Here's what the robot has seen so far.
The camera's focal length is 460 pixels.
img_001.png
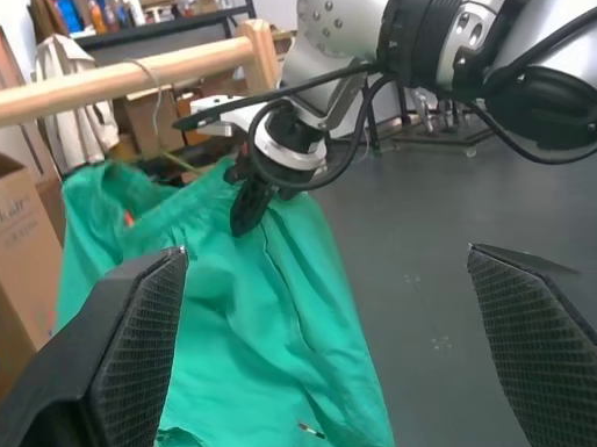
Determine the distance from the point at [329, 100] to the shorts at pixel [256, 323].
19.4 cm
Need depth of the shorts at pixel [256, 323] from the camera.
39.1 cm
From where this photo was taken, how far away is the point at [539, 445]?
7.8 cm
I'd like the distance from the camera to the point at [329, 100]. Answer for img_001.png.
33.0 cm
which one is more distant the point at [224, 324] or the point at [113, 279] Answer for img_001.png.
the point at [224, 324]
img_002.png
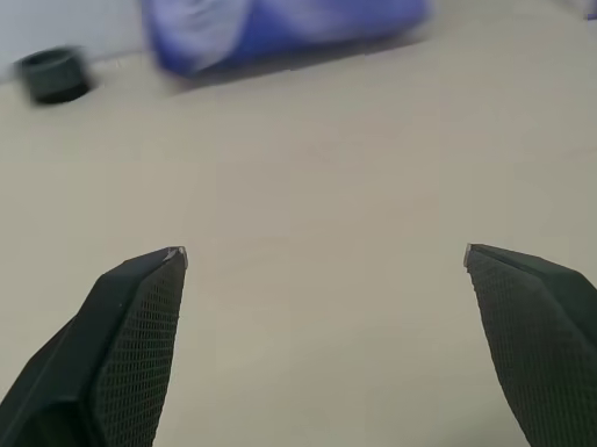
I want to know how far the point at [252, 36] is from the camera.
39.2 cm
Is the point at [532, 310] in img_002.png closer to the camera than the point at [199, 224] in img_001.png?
yes
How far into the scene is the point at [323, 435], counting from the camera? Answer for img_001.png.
40.0 cm
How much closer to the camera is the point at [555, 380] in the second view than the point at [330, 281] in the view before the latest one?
32.8 cm
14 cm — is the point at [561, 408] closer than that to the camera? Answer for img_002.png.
yes
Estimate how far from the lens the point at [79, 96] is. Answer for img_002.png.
43.9 cm
